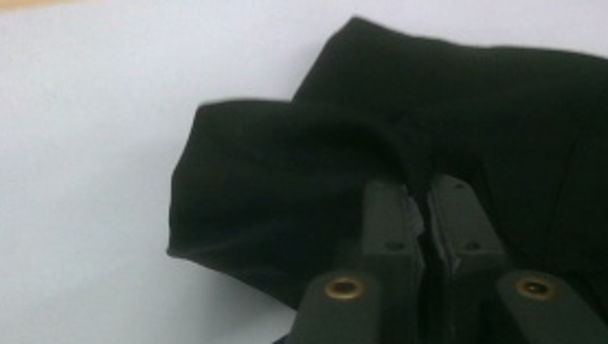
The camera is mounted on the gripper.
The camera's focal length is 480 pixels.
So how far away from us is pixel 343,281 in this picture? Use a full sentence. The depth of pixel 343,281 is 7.3 cm.
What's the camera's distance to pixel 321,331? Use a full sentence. From where the picture was taken, pixel 321,331 is about 6.3 cm away.
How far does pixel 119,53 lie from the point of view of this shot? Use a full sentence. The estimated depth of pixel 119,53 from the camera is 18.8 cm.
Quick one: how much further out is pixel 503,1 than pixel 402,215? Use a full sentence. The depth gap between pixel 402,215 and the farther pixel 503,1 is 14.3 cm.
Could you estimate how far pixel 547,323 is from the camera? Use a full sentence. In camera coordinates, pixel 547,323 has a depth of 5.9 cm.
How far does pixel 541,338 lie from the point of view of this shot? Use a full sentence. Measured from the camera, pixel 541,338 is 5.7 cm away.
